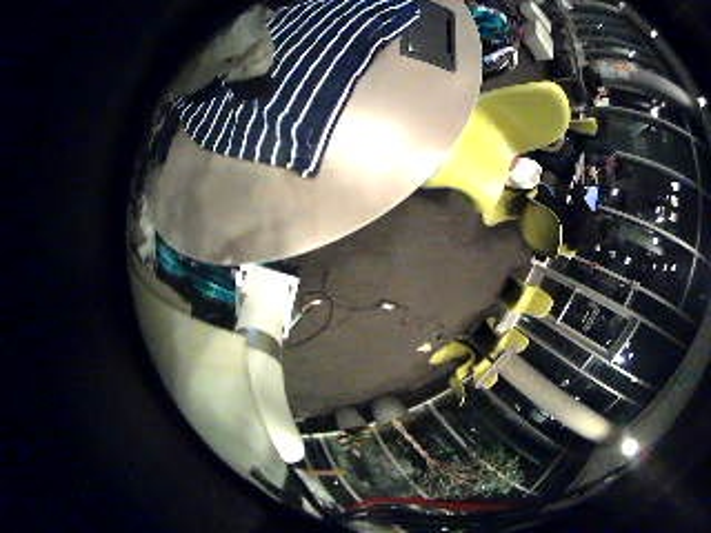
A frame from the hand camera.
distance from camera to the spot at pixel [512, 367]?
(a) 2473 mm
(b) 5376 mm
a
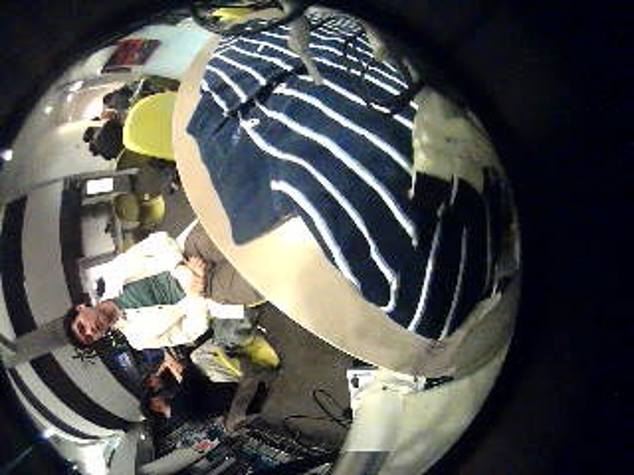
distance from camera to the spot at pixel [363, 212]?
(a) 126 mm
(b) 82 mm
b
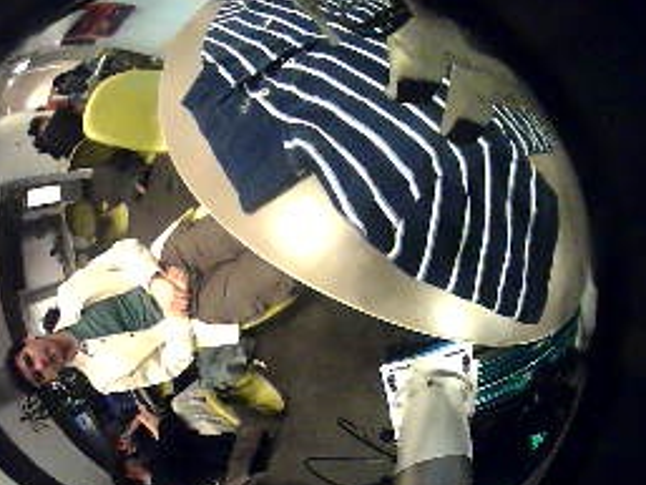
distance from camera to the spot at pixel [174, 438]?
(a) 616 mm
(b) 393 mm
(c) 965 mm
b
